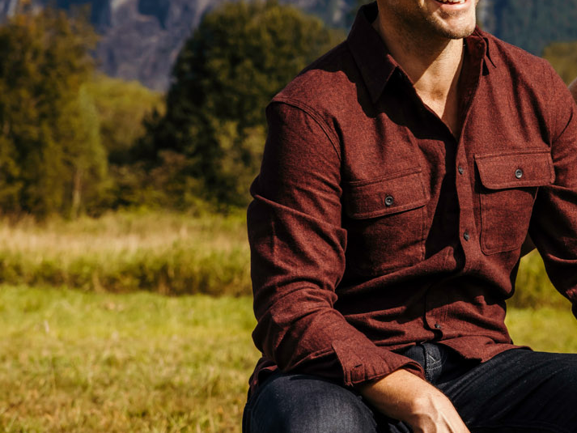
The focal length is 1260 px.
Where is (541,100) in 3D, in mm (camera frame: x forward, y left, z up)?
(3383, -692, 316)

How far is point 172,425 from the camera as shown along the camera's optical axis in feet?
22.0

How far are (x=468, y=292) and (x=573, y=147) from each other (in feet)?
1.69

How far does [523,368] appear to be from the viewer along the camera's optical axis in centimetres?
311

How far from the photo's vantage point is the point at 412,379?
2971 millimetres

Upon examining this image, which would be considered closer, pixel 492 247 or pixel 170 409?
pixel 492 247

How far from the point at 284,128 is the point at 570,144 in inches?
32.2

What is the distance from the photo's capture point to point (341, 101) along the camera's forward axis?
3.23m

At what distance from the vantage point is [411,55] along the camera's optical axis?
3345 mm

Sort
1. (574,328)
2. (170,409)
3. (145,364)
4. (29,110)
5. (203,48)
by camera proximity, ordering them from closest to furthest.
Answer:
(170,409), (145,364), (574,328), (29,110), (203,48)

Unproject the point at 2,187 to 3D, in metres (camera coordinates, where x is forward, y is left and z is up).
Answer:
(29.82, 6.43, 0.70)

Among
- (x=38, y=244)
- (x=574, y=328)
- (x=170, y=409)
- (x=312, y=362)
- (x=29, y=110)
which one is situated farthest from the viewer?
(x=29, y=110)

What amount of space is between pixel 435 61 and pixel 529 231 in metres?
0.57

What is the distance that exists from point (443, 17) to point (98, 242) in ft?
49.7

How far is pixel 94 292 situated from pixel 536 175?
1278 cm

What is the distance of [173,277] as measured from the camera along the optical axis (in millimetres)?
16469

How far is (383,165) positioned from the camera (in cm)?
320

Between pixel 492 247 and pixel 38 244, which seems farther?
pixel 38 244

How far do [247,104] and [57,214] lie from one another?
521 inches

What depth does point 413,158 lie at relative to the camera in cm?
323

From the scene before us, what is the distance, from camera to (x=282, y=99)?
127 inches

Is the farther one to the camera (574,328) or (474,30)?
(574,328)

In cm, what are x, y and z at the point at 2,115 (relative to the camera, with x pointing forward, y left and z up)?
(3027, 654, 238)
